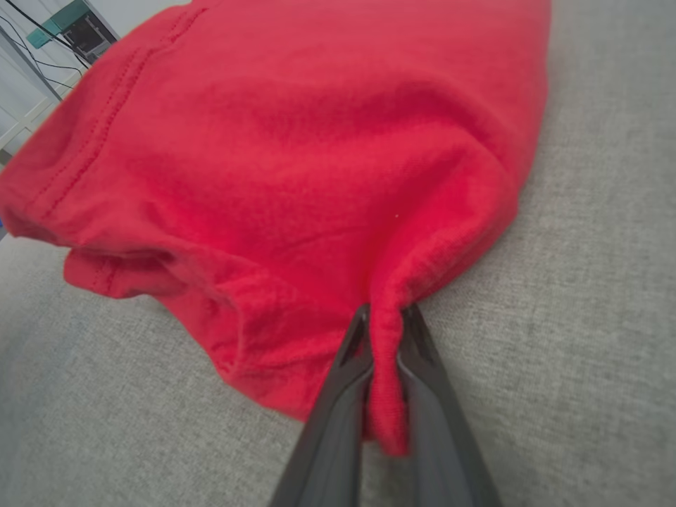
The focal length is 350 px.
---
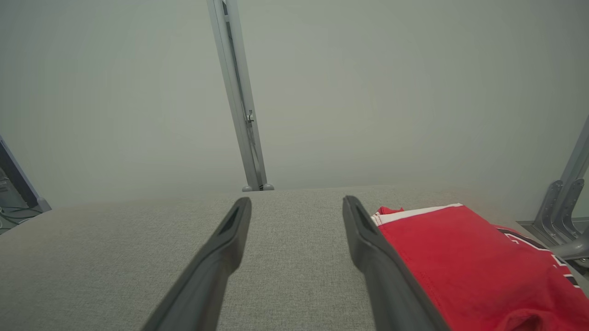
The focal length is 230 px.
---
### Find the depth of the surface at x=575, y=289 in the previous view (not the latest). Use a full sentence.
The camera is separated from the surface at x=575, y=289 in the previous view (not the latest) by 89 mm.

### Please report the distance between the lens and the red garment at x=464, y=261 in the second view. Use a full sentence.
As far as I can tell, the red garment at x=464, y=261 in the second view is 211 mm from the camera.

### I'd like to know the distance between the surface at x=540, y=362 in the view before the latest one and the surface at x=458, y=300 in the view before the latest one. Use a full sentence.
As the crow flies, the surface at x=540, y=362 in the view before the latest one to the surface at x=458, y=300 in the view before the latest one is 30 mm.

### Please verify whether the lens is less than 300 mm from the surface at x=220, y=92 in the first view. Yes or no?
Yes.

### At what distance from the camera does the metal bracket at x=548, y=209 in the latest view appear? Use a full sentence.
The estimated depth of the metal bracket at x=548, y=209 in the latest view from the camera is 723 mm.

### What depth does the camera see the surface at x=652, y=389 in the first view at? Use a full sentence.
From the lens, the surface at x=652, y=389 in the first view is about 68 mm away.

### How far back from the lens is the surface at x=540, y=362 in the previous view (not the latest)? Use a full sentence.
From the lens, the surface at x=540, y=362 in the previous view (not the latest) is about 84 mm away.

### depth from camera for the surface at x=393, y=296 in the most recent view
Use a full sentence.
The scene depth at the surface at x=393, y=296 in the most recent view is 61 mm.

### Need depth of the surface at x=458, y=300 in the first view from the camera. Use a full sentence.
The camera is separated from the surface at x=458, y=300 in the first view by 106 mm.

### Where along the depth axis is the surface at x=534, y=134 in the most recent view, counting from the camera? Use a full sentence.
The surface at x=534, y=134 in the most recent view appears at a camera distance of 639 mm.

